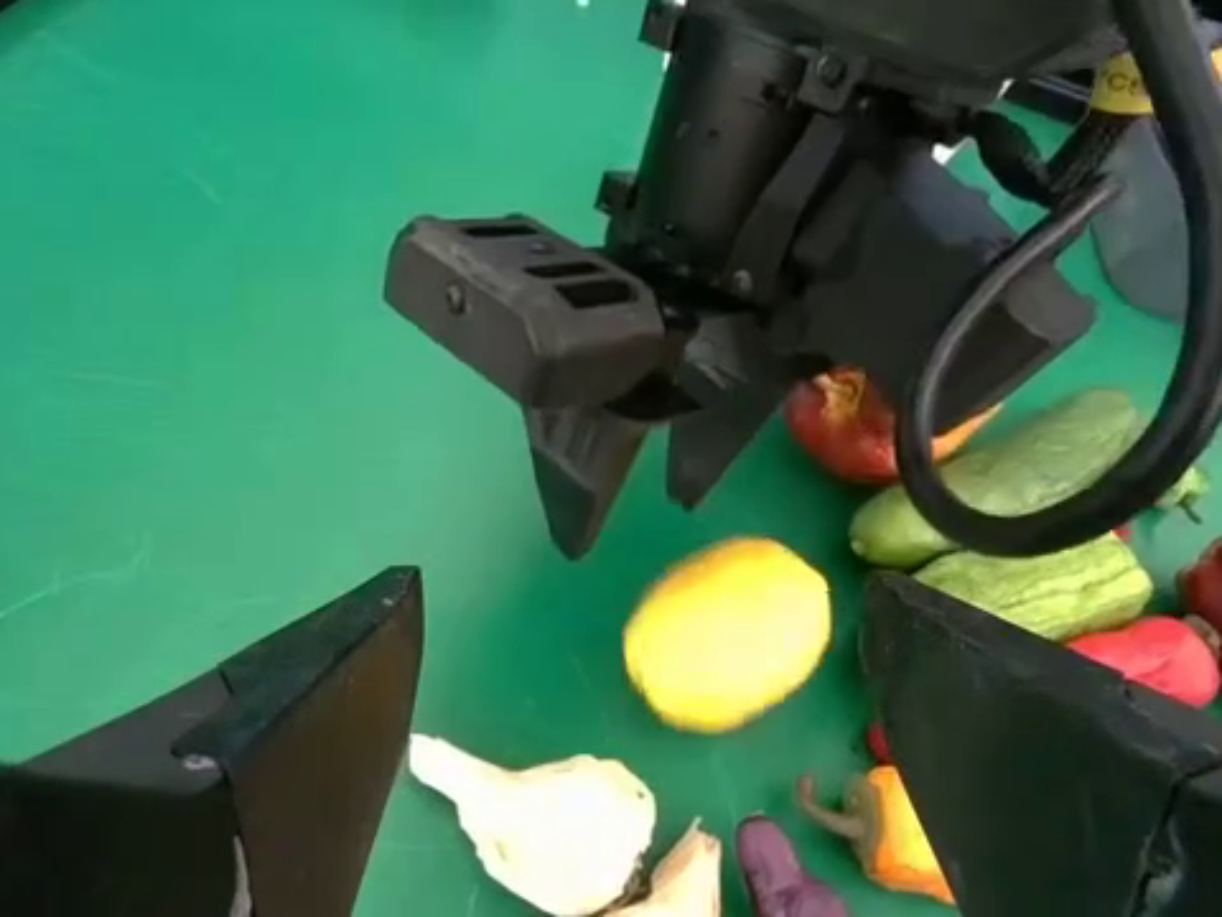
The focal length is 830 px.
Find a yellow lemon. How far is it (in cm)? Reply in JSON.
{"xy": [726, 638], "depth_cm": 23.2}
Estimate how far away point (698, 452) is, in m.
0.276
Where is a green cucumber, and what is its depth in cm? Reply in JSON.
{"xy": [1065, 594], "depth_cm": 27.1}
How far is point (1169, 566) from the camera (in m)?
0.347
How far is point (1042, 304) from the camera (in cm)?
16.8
